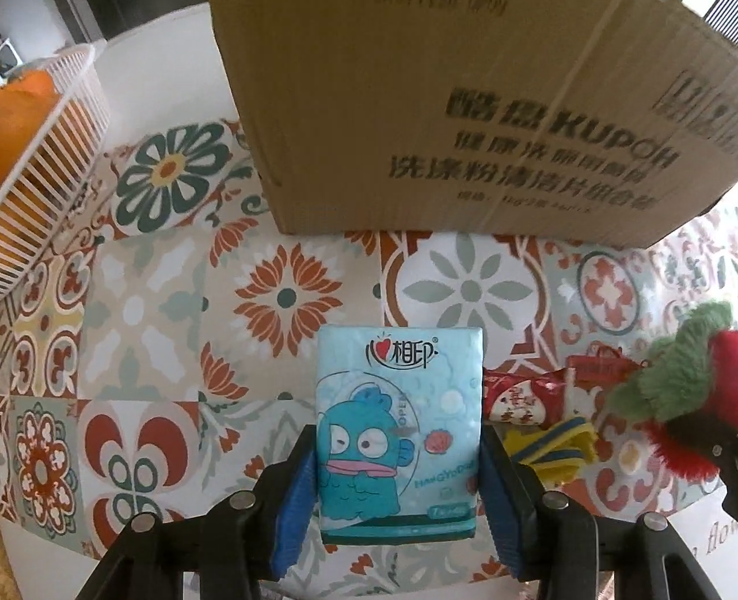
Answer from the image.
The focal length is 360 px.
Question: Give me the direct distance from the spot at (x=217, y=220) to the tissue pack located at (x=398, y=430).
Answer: The distance is about 15.9 cm.

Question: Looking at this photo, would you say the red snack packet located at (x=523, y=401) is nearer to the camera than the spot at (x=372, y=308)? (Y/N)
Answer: Y

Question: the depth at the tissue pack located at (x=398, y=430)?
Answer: The camera is 9.7 cm from the tissue pack located at (x=398, y=430).

